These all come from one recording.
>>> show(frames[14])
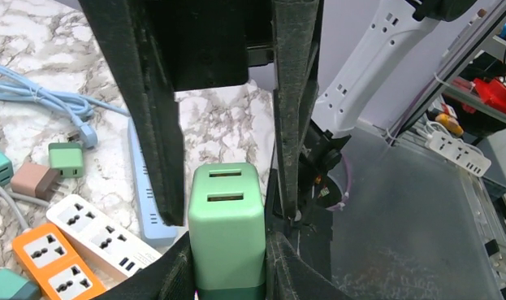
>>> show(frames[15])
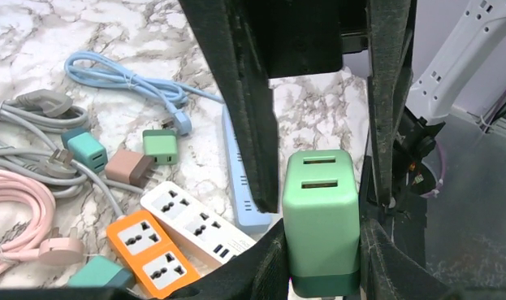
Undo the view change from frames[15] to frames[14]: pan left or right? Left.
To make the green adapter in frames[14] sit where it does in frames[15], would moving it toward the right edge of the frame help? Yes.
